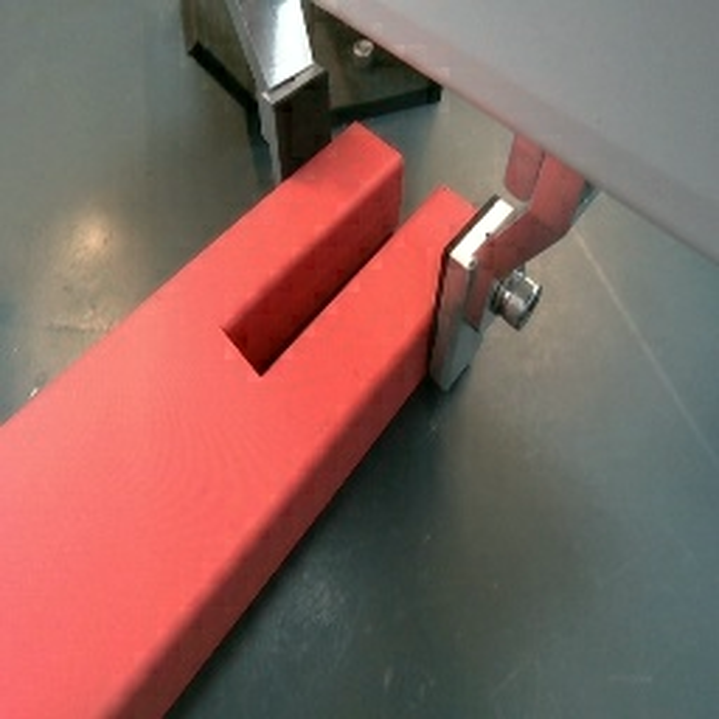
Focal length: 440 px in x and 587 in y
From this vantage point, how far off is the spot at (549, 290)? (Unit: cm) approx. 15.5 centimeters
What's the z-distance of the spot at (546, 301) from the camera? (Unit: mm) approx. 153 millimeters
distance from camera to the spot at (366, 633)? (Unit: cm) approx. 10.9 centimeters
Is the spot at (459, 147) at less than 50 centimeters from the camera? yes
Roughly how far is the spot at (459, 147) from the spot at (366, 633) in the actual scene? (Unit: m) approx. 0.151 meters
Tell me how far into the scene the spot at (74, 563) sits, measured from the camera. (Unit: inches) approx. 3.7 inches
